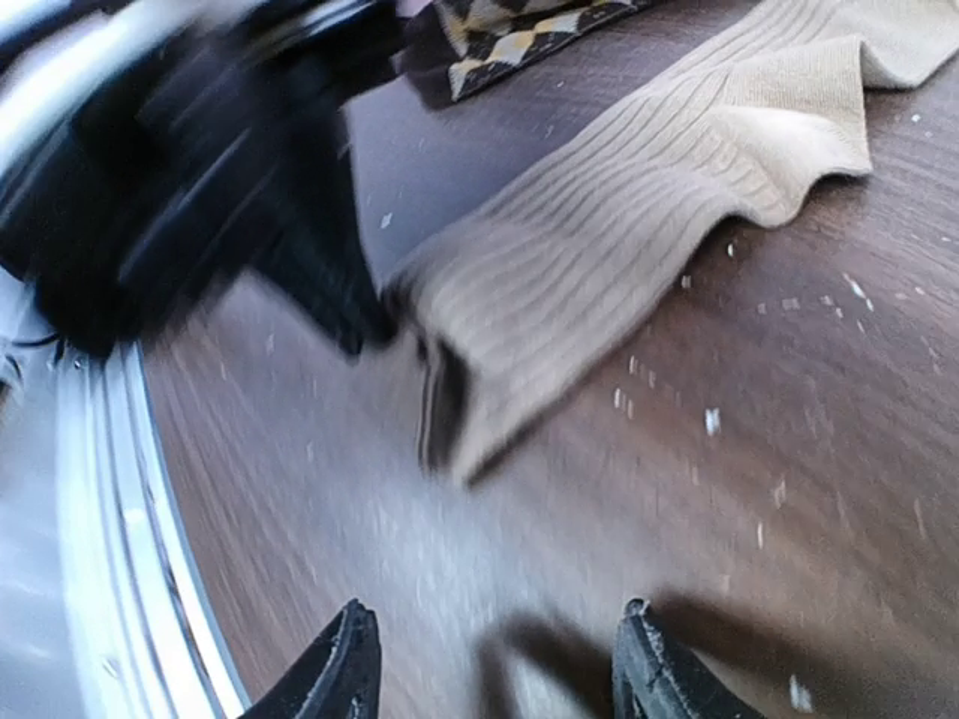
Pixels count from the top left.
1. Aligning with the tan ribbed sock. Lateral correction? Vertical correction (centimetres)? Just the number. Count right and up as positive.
(+1, +5)
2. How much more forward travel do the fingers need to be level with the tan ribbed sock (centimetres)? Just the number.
8
